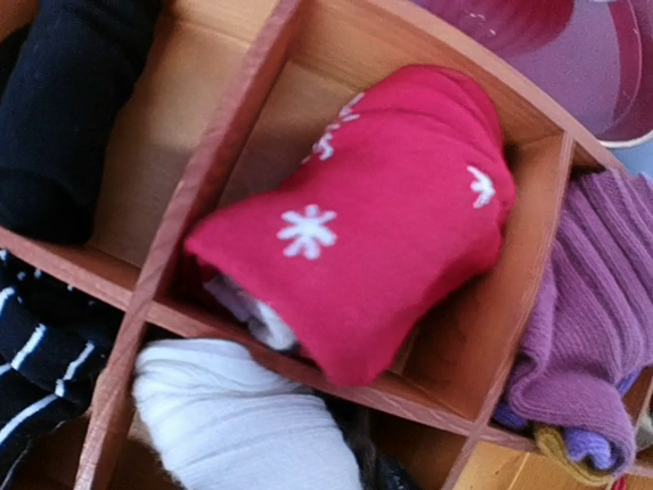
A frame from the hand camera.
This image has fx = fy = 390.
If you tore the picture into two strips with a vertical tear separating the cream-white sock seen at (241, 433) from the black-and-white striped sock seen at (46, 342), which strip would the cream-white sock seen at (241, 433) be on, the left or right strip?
Right.
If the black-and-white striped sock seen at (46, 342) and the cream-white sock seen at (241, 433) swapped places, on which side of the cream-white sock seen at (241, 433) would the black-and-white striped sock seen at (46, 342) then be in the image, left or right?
Right.
